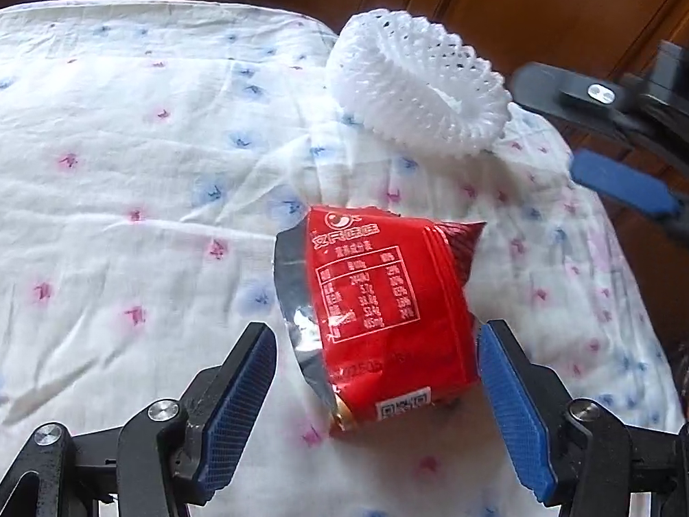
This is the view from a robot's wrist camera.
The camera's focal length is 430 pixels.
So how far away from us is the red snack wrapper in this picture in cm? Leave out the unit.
11.1

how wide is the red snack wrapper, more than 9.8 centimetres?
no

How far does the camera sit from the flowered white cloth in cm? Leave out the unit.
12.6

